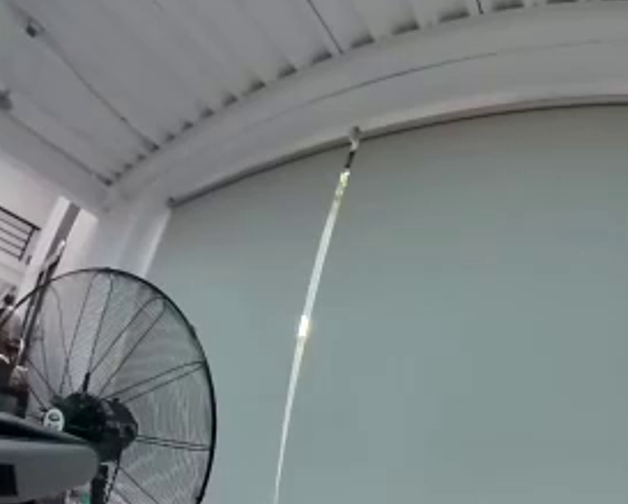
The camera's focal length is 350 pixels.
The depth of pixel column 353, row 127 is 1.9 metres.
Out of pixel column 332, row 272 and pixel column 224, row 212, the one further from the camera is pixel column 224, row 212.
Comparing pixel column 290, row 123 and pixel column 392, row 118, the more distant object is pixel column 290, row 123.
